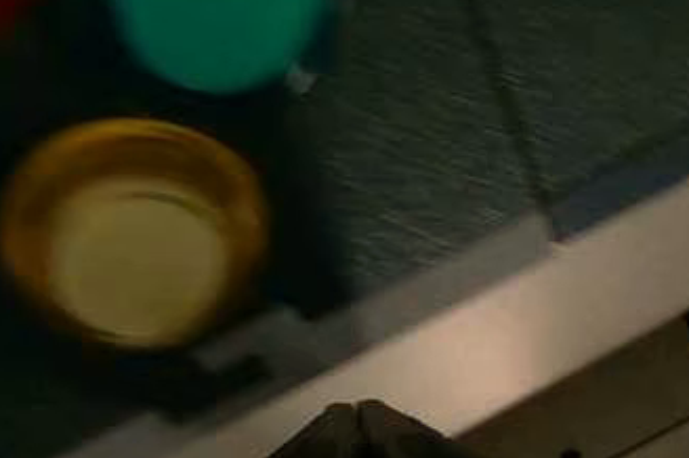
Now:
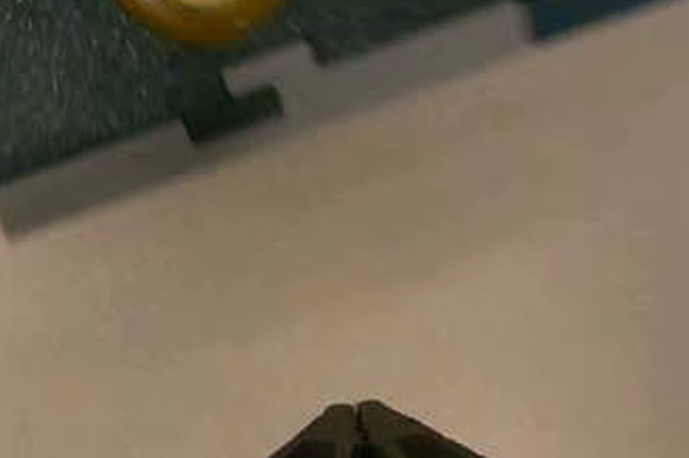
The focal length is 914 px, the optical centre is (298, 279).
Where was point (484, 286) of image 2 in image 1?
out of view
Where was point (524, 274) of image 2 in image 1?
out of view
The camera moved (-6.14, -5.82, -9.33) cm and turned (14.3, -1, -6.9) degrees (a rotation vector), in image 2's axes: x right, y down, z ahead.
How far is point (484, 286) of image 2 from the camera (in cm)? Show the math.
Same point in image 1: out of view, so can't triangulate
Depth ≈ 28.4 cm
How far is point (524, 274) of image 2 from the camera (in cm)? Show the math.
Same point in image 1: out of view, so can't triangulate
Depth ≈ 28.4 cm
